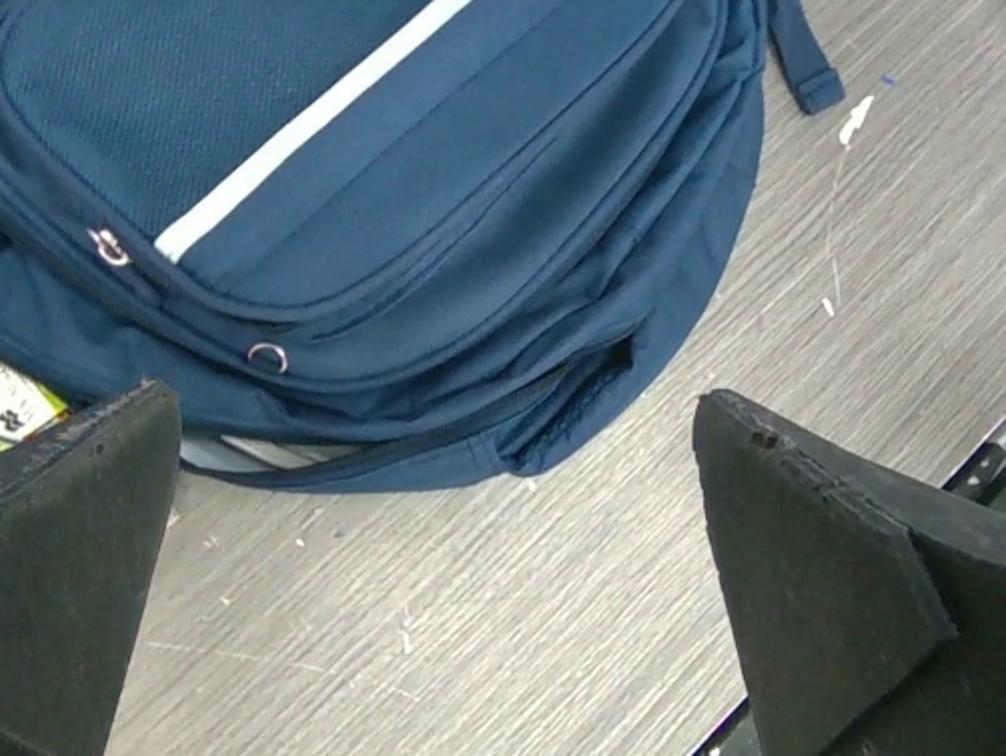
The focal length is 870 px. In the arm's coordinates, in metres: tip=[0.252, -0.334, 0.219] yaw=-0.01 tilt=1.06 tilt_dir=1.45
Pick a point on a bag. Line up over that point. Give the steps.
Bag: pixel (263, 111)
Going straight down, the gripper lands at: (356, 431)
Gap right in the image ≈ -0.033 m
Gap up in the image ≈ 0.101 m
Image right, in the arm's axes = (cos(yaw), sin(yaw)) = (cos(-0.01), sin(-0.01)) = (1.000, -0.010)
Image up, in the arm's axes = (-sin(yaw), cos(yaw)) = (0.010, 1.000)
Move = gap right · image right + gap up · image up = -0.033 · (1.000, -0.010) + 0.101 · (0.010, 1.000) = (-0.032, 0.101) m
Goal = tip + move = (0.252, -0.334) + (-0.032, 0.101) = (0.220, -0.233) m
Distance to move = √((-0.032)² + 0.101²) = 0.106 m
Lined up already (within 0.02 m)? 0.106 ≥ 0.02, so no
